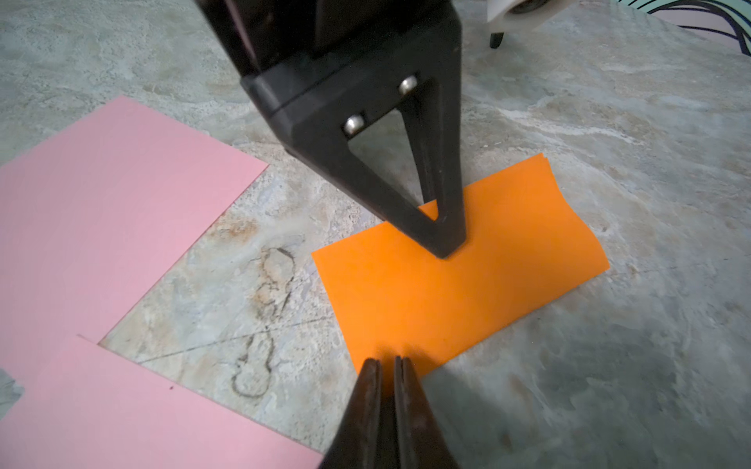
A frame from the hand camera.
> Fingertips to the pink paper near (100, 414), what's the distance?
Estimated at 97 millimetres.
